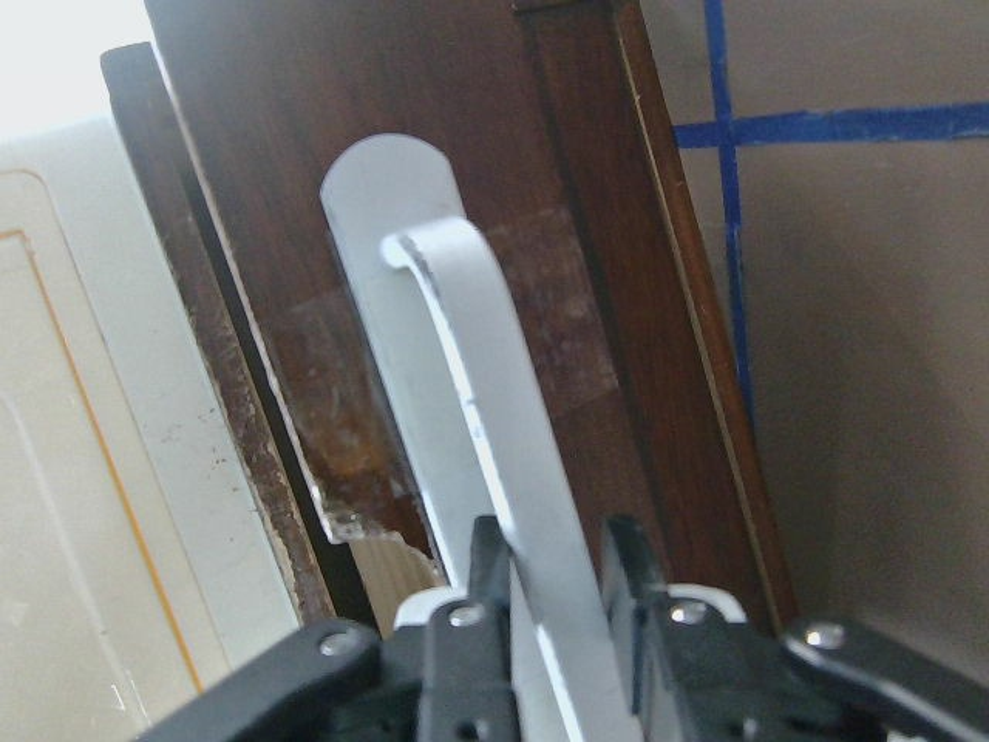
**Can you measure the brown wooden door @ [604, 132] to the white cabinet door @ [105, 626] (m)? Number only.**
0.259

